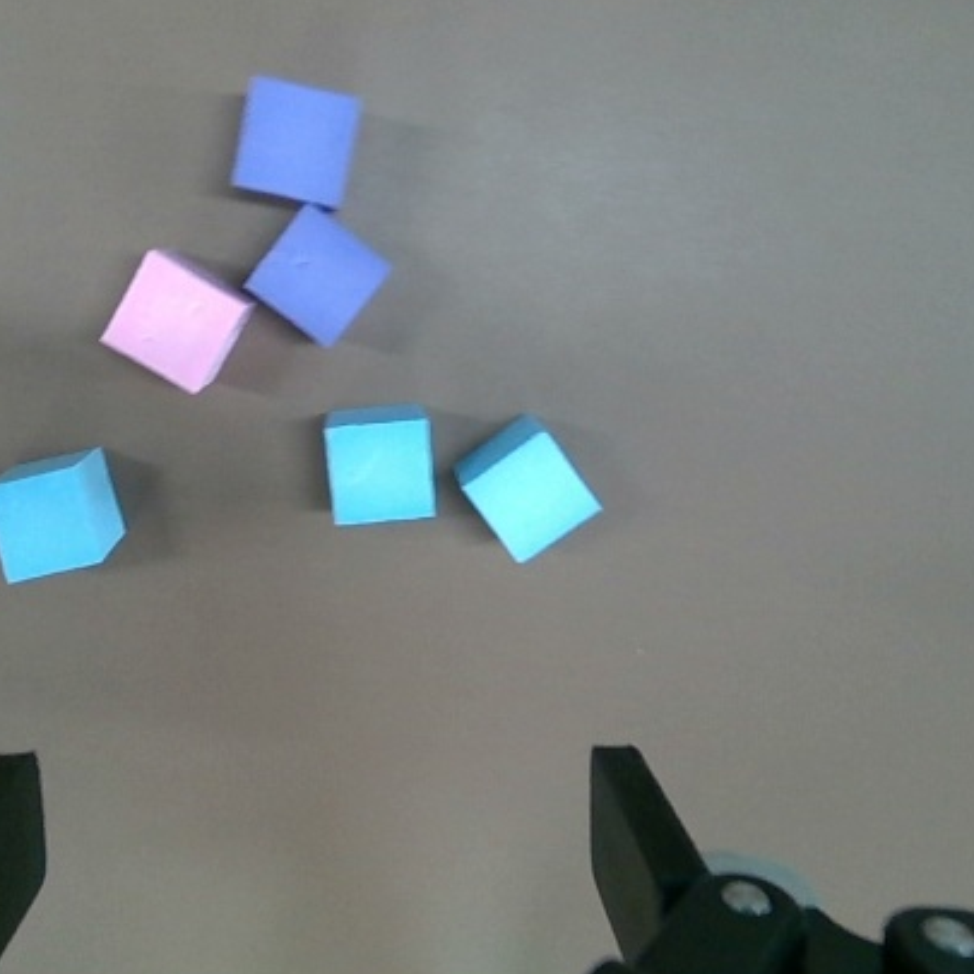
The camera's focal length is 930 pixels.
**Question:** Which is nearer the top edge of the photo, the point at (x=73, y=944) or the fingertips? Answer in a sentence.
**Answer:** The fingertips are closer to the top edge than the point at (x=73, y=944).

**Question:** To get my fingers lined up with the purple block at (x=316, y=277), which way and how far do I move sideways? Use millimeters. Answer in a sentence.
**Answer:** Seen from the wrist camera, the purple block at (x=316, y=277) is offset from the fingertips by 21 mm to the left.

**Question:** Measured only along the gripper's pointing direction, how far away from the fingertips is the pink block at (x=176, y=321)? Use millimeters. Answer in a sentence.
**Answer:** Ignoring sideways offset, the pink block at (x=176, y=321) is ahead of the fingertips along the gripper's pointing direction by 381 mm.

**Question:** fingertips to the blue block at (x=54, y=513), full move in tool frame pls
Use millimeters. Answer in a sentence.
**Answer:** It's 178 mm to the left, 36 mm down and 386 mm forward in the gripper's frame.

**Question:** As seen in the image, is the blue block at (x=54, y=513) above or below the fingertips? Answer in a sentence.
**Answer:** The blue block at (x=54, y=513) appears above the fingertips in the image.

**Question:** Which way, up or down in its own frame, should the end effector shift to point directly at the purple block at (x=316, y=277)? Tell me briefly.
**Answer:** Move up.

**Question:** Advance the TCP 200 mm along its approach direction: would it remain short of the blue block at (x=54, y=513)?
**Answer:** yes

